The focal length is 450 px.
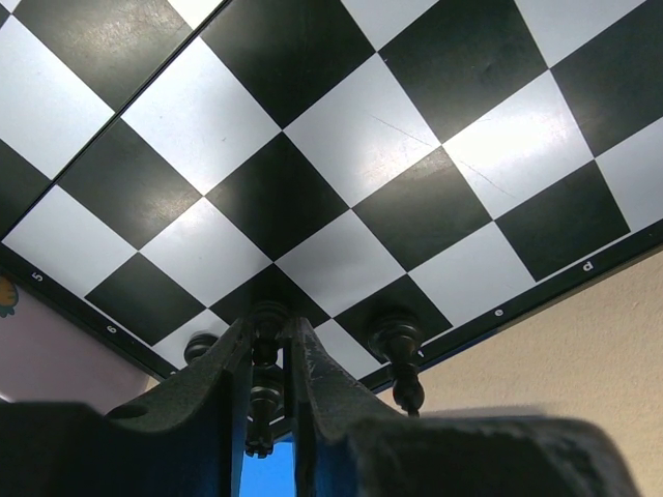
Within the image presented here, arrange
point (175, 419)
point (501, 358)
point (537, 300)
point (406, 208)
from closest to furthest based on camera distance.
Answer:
1. point (175, 419)
2. point (406, 208)
3. point (537, 300)
4. point (501, 358)

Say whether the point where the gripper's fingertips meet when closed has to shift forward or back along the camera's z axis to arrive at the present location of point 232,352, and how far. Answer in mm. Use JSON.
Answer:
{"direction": "back", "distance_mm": 42}

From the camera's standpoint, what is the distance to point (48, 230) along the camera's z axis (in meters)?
0.136

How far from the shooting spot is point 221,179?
0.129m

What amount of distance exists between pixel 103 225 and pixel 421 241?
10.1cm

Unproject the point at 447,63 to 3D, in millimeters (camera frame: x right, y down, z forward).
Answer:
(29, -47, 115)

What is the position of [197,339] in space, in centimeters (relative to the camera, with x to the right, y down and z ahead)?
(-5.0, 3.4, 16.3)

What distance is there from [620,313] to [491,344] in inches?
2.01

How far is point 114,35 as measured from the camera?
106 millimetres

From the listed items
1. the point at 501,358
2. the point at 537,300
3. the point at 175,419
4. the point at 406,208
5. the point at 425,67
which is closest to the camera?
the point at 175,419

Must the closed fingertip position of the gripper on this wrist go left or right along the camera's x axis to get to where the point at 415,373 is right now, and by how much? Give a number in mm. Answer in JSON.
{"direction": "right", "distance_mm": 46}

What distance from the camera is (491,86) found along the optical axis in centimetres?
11.9

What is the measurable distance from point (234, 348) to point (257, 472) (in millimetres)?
152

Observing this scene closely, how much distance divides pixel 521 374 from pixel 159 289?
16.1cm

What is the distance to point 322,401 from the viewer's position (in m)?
0.079

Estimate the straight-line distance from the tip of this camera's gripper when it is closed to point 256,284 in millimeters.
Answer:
16

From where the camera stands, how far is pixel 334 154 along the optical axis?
12.7 cm

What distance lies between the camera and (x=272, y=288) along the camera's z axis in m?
0.152

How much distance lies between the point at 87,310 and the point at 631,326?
8.49 inches

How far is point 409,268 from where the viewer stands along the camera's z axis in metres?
0.150

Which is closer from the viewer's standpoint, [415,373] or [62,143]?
[62,143]

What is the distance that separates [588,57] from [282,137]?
0.080 m

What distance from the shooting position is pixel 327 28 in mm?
109

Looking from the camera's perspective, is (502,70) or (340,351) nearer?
(502,70)

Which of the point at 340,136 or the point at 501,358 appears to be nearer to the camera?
the point at 340,136

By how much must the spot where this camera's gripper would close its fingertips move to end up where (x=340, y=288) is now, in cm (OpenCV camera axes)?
(2.2, -1.3, 0.6)

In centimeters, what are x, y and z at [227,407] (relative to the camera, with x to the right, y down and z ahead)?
(-2.0, 3.0, 8.3)
